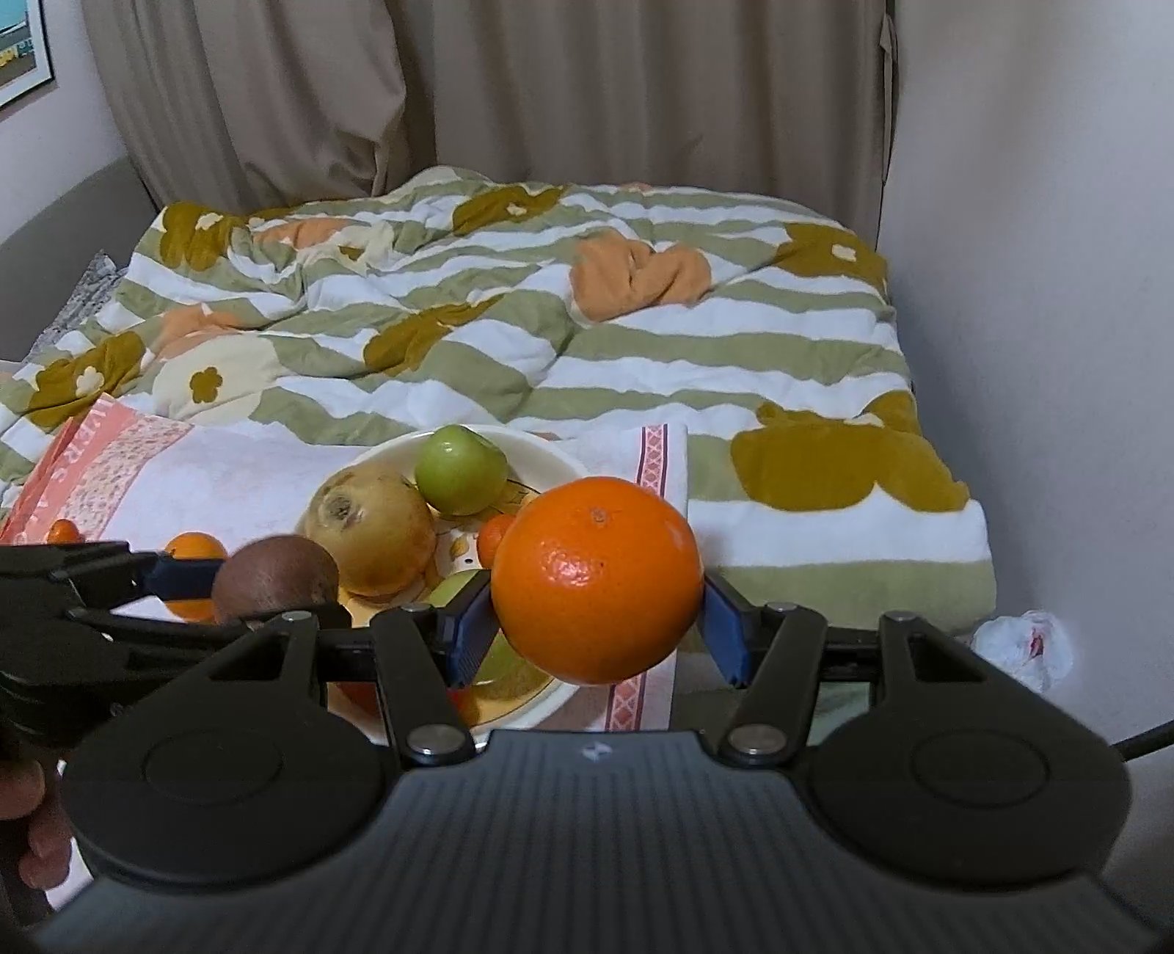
* **the big orange seen at column 596, row 568_width:** 48 millimetres
* **depth at the white bowl seen at column 540, row 465:** 322 millimetres
* **the striped blanket seen at column 458, row 296 z-depth:** 843 millimetres
